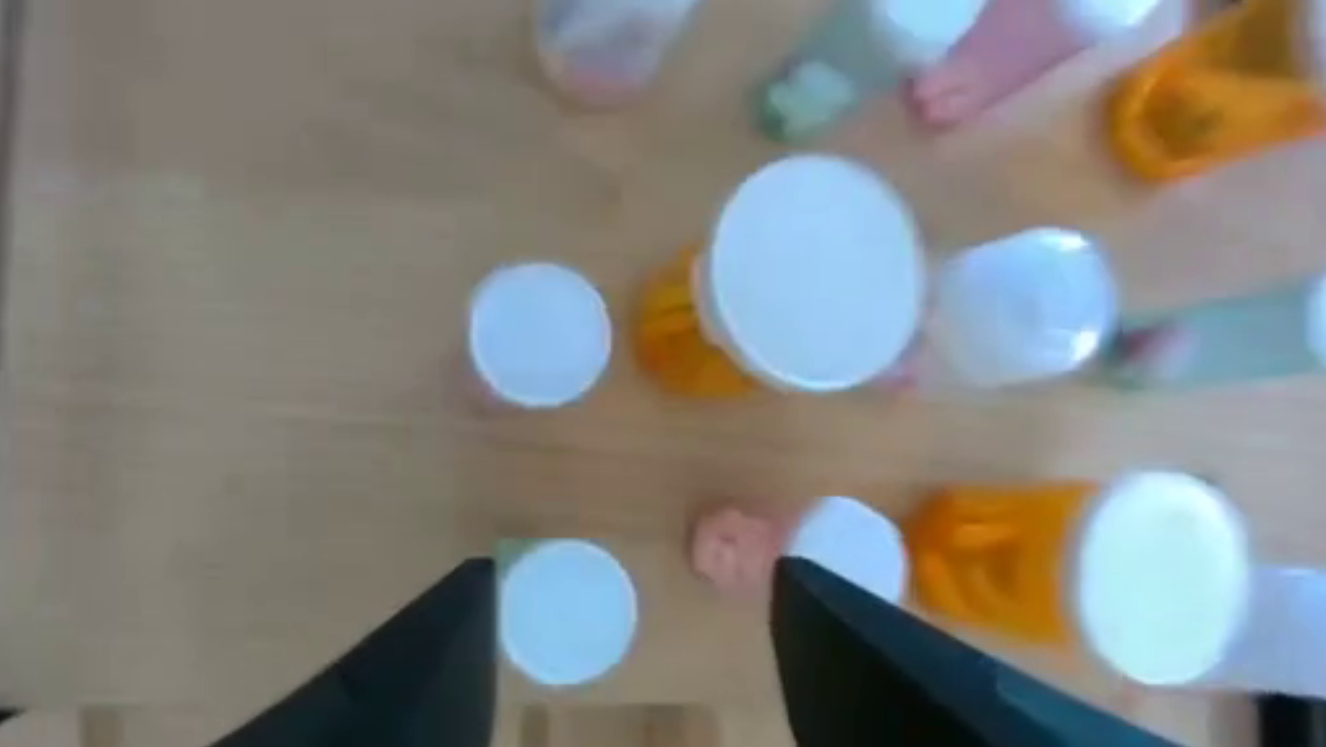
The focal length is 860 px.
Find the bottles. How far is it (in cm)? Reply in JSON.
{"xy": [815, 270], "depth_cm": 15.4}
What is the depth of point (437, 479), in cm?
20.5
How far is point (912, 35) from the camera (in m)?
0.17
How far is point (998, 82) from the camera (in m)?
0.21
